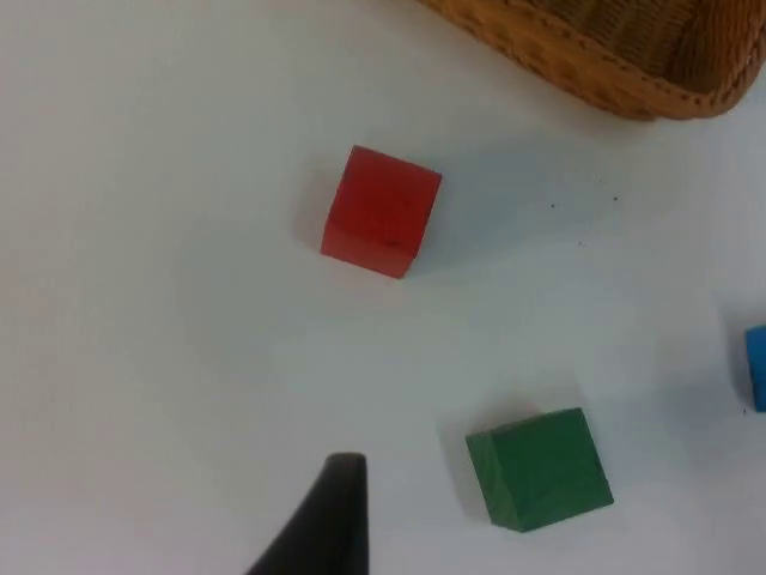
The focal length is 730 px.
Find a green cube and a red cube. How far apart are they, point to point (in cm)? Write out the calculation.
Green cube: pixel (539, 467), depth: about 35.7 cm
Red cube: pixel (387, 194), depth: about 37.8 cm
Gap across the image: about 15.4 cm
Depth gap = 37.8 - 35.7 = 2.1 cm
Straight-line distance = sqrt(gap across the image^2 + depth gap^2) = sqrt(15.4^2 + 2.1^2) = 15.5 cm
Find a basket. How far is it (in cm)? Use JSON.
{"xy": [698, 68], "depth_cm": 44.5}
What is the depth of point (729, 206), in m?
0.462
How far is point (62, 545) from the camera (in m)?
0.363
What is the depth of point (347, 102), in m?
0.443
